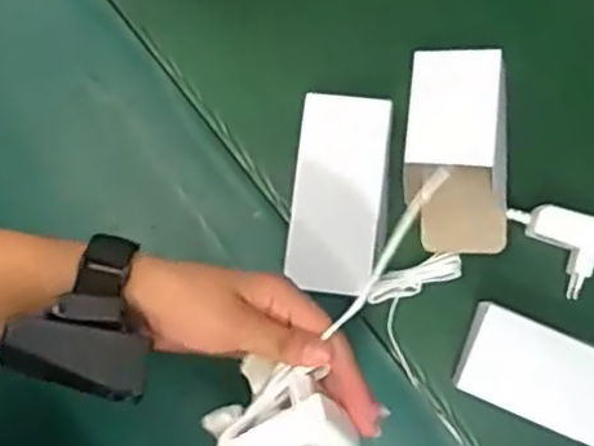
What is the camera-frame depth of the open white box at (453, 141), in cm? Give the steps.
Edges: (458, 50), (458, 255)
Actual span across the line of sight ≈ 15.4 cm
Span in the image = 255 - 50 = 205 px
Focal length ≈ 780 px
Distance from the camera = focal length · actual span / span in the image = 780 · 15.4 / 205 = 58.6 cm
